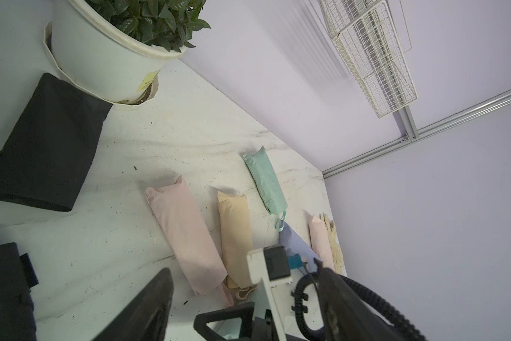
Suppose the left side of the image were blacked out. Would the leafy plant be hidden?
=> Yes.
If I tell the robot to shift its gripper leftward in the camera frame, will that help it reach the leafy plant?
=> Yes.
